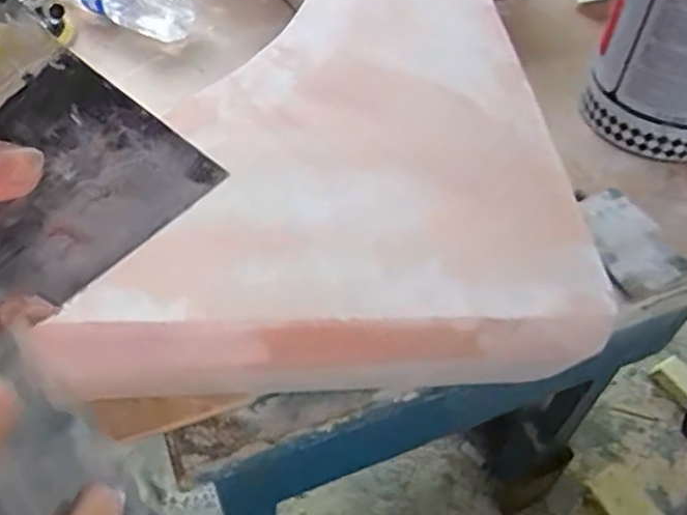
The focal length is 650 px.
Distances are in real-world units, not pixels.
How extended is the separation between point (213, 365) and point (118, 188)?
0.189m

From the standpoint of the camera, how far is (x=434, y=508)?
119.0 cm

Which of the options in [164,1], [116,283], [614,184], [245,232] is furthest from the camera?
[164,1]

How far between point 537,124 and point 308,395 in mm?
269

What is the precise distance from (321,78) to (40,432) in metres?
0.384

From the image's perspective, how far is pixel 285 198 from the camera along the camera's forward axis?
0.456m

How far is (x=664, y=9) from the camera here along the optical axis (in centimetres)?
58.8

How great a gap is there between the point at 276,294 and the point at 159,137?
169mm

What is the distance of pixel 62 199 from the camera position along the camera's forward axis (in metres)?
0.241

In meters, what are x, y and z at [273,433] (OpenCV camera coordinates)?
(-0.053, 0.132, 0.488)

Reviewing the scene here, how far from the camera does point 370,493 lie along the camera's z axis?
3.915ft

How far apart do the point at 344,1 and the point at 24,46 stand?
0.413 meters

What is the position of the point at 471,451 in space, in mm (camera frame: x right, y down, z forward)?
(247, 373, 1262)

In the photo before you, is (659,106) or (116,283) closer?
(116,283)

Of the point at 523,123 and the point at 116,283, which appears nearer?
the point at 116,283

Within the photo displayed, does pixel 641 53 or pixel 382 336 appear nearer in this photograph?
pixel 382 336

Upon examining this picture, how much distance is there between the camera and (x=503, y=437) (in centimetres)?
129.1

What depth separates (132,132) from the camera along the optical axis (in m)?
0.244

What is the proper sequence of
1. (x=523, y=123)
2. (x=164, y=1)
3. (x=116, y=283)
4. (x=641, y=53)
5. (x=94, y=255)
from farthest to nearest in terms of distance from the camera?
(x=164, y=1) → (x=641, y=53) → (x=523, y=123) → (x=116, y=283) → (x=94, y=255)

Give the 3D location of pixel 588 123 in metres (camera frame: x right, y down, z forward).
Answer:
(0.269, -0.147, 0.717)

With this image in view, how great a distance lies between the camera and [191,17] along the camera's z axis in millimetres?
790

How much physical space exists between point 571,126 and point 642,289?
0.758ft

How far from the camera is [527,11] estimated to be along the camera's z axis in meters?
0.879
